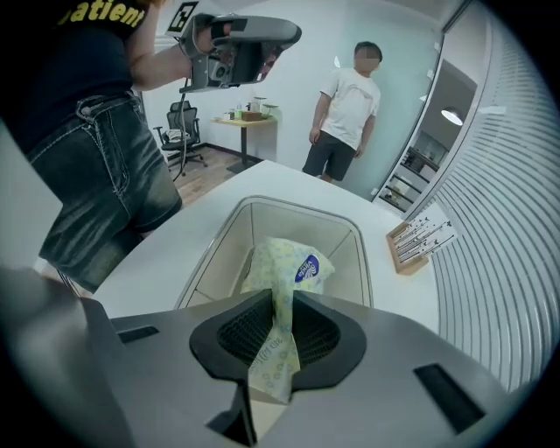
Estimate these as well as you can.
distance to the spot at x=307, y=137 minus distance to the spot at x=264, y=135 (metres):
-0.22
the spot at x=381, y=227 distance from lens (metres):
0.29
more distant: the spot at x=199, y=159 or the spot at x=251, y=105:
spot at x=199, y=159
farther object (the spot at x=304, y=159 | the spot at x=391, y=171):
spot at x=304, y=159
